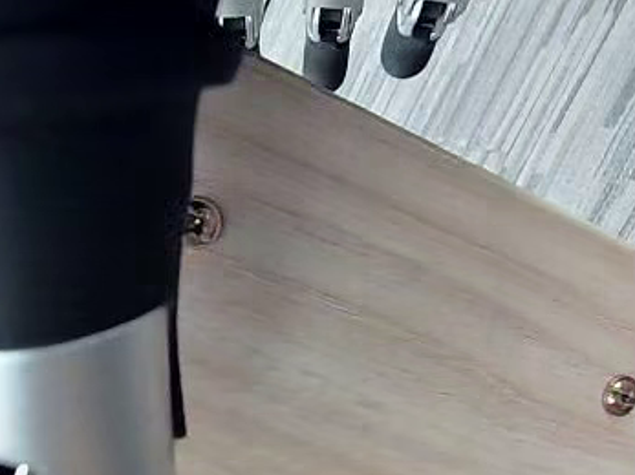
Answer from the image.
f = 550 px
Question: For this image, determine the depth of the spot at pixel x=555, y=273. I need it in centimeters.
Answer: Approximately 14.4 centimeters.

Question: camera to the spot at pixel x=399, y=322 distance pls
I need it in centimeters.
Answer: Approximately 13.4 centimeters.

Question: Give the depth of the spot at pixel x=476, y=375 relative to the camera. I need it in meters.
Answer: Approximately 0.143 meters.

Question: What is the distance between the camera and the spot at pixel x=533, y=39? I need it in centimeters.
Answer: Approximately 129.3 centimeters.

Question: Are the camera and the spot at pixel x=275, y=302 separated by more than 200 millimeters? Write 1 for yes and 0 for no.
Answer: 0

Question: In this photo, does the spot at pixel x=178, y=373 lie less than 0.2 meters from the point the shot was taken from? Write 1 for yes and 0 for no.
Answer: 1

